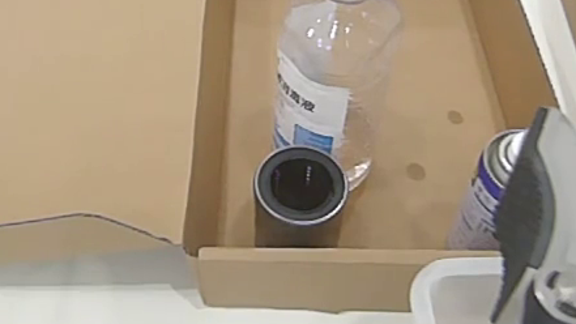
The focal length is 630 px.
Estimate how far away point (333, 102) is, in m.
0.33
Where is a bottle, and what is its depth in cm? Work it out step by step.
Location: (340, 34)
Edge pixels: (280, 41), (390, 65)
Span in pixels = √((390 − 280)² + (65 − 41)²) = 113 px
Real span ≈ 5.8 cm
Depth = focal length × real span ÷ span in pixels = 630 × 5.8 ÷ 113 = 32.3 cm
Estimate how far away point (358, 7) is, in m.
0.31
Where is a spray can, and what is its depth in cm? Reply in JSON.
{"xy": [473, 230], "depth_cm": 34.1}
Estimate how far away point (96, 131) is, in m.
0.39
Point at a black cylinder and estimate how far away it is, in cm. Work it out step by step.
Location: (299, 192)
Edge pixels: (300, 146), (300, 246)
Span in pixels = 246 − 146 = 100 px
Real span ≈ 5.4 cm
Depth = focal length × real span ÷ span in pixels = 630 × 5.4 ÷ 100 = 34.0 cm
